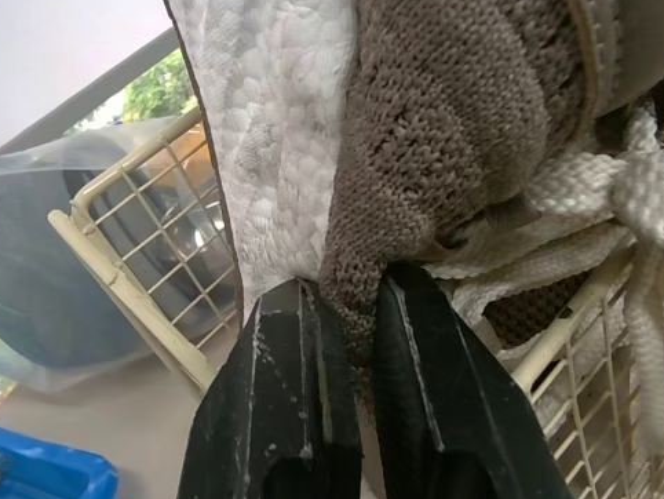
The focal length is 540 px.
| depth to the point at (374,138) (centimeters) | 7.4 |
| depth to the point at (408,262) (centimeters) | 8.0 |
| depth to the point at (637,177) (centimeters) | 8.1 |
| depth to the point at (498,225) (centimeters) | 8.4 |
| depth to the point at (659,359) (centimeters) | 11.2 |
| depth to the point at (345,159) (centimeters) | 7.9 |
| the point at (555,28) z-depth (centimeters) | 6.5 |
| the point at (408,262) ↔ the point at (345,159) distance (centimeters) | 1.8 |
